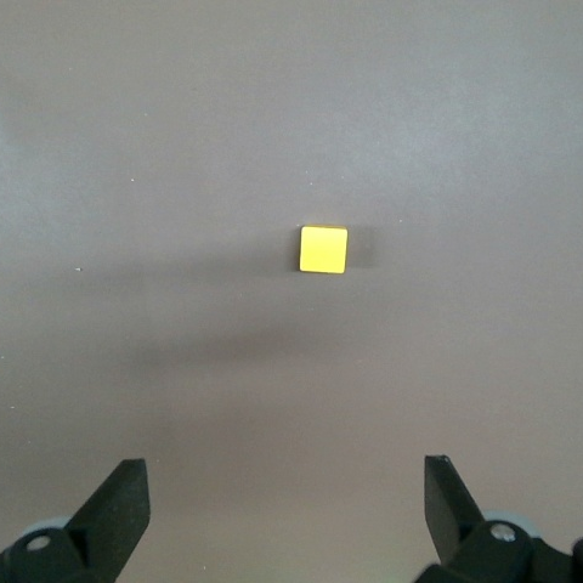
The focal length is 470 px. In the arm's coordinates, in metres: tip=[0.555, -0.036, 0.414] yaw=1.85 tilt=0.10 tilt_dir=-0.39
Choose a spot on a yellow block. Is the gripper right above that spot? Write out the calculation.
Yellow block: at (323, 243)
Where the gripper would land: (326, 275)
Offset right in the picture ≈ -0.001 m
Offset up in the picture ≈ 0.043 m
Picture right, in the arm's axes = (cos(yaw), sin(yaw)) = (cos(1.85), sin(1.85)) = (-0.276, 0.961)
Picture up, in the arm's axes = (-sin(yaw), cos(yaw)) = (-0.961, -0.276)
Move = offset right * picture right + offset up * picture up = -0.001 * (-0.276, 0.961) + 0.043 * (-0.961, -0.276) = (-0.041, -0.013) m
Target = tip + move = (0.555, -0.036) + (-0.041, -0.013) = (0.514, -0.049) m
Distance to move = sqrt((-0.041)^2 + (-0.013)^2) = 0.043 m
Lined up (within 0.02 m)? 0.043 >= 0.02, so no
